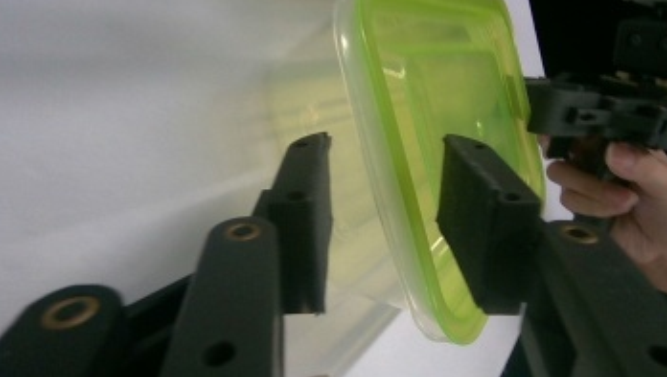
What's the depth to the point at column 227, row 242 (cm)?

approximately 6.8 centimetres

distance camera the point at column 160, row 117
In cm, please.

approximately 10.6 centimetres

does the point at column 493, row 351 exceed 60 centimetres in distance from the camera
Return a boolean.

false

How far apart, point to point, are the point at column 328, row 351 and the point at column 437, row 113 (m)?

approximately 0.091 metres

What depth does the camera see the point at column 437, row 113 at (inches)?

approximately 5.7 inches

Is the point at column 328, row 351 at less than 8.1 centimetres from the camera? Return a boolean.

false

